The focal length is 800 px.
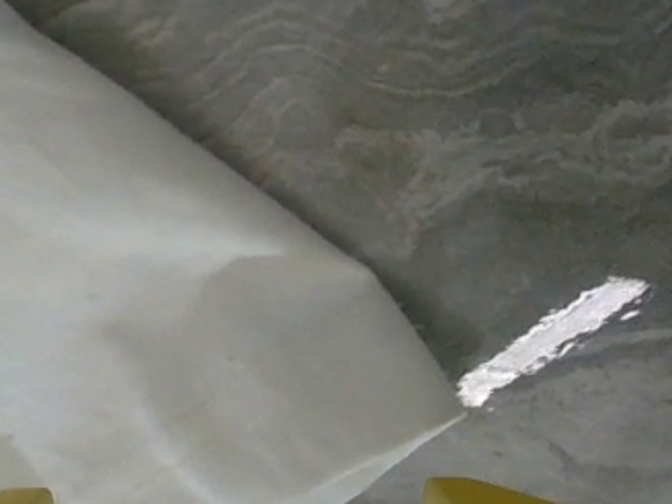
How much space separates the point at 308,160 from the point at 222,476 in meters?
0.07

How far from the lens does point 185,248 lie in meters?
0.13

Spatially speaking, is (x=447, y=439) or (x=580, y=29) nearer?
(x=580, y=29)

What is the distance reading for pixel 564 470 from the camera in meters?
0.14

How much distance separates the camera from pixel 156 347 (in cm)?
14.9

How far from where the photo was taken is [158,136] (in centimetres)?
12.6

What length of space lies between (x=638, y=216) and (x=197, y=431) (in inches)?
3.52

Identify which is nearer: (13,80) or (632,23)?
(632,23)

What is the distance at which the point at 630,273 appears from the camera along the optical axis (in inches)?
4.60

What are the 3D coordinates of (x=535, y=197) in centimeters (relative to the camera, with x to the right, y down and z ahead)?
(2.7, -0.8, 11.5)

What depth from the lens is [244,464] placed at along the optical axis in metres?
0.15

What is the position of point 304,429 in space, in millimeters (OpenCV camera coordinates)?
(-6, 31, 143)

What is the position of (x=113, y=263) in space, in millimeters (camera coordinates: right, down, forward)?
(-39, 2, 139)

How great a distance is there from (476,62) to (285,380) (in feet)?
0.21

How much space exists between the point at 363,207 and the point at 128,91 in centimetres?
4.2

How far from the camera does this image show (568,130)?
0.11 meters

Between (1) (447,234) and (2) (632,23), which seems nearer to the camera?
(2) (632,23)

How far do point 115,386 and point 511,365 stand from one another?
77 mm

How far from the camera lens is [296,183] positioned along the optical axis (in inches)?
4.94

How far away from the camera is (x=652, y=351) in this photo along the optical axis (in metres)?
0.12

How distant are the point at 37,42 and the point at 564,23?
78 mm
